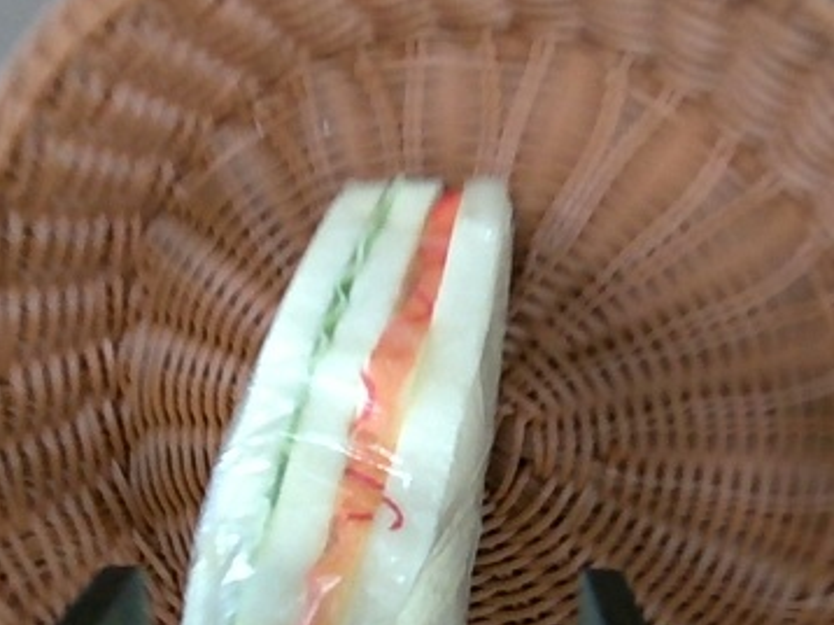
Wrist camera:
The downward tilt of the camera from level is 72°.
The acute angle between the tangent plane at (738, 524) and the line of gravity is 87°.
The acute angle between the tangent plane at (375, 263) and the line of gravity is 44°.
